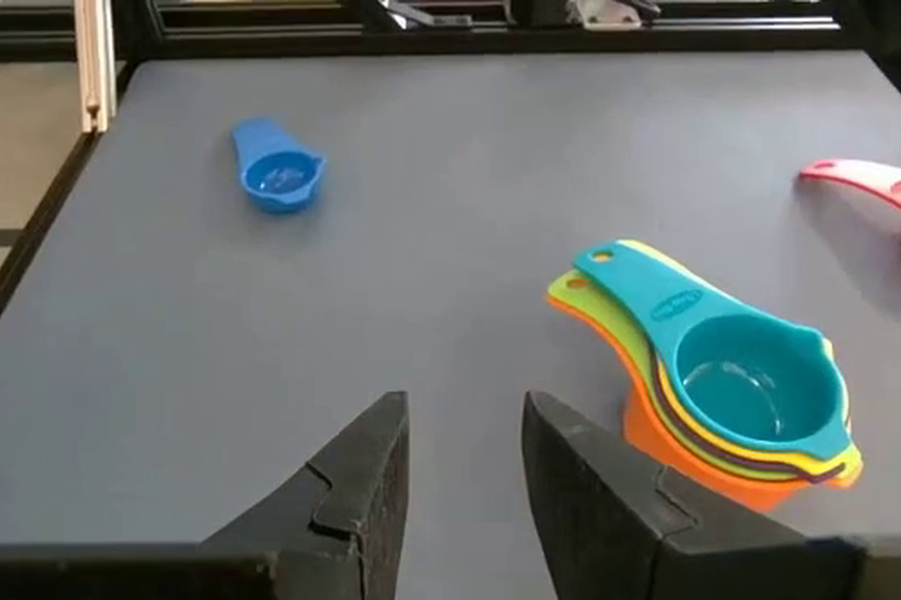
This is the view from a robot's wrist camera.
gap fingertips the light blue measuring cup at pixel (x=715, y=356):
8.1 inches.
